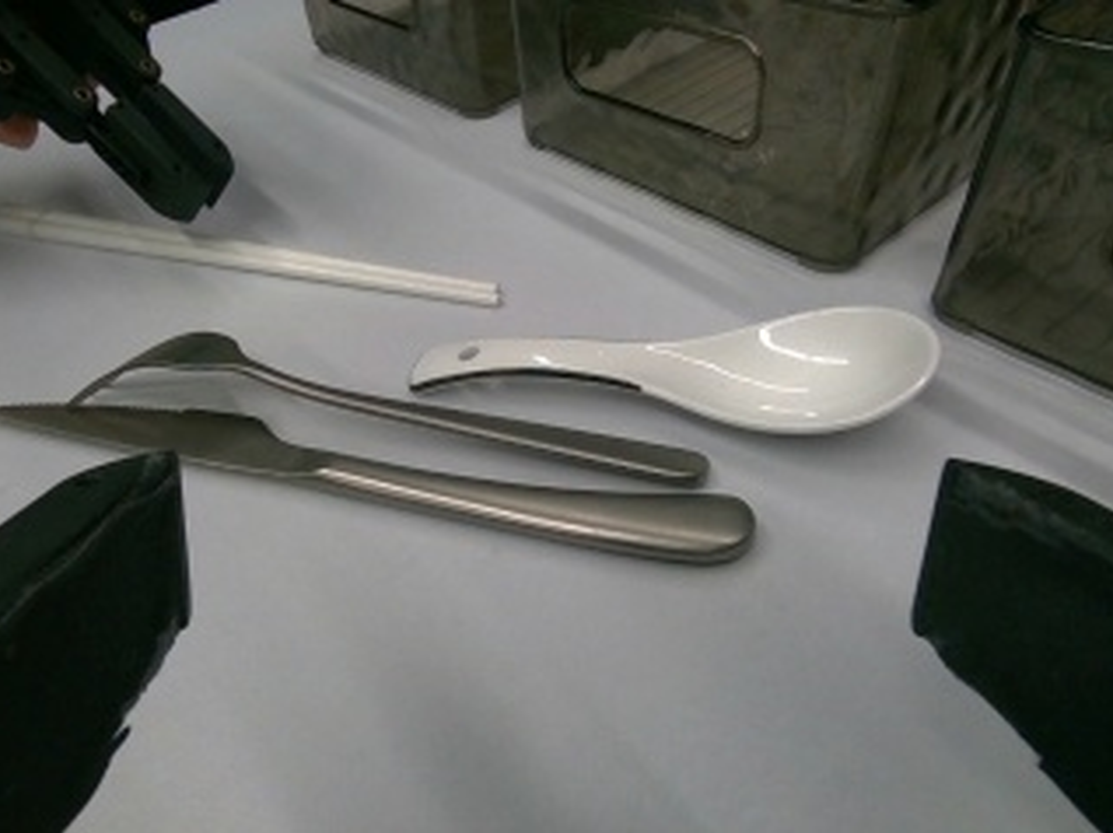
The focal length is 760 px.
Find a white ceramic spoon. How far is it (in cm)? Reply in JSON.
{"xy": [813, 372], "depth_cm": 18.8}
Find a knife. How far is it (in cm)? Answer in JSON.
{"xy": [691, 530], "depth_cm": 17.0}
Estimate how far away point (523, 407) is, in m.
0.21
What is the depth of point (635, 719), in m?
0.15
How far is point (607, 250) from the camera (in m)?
0.26
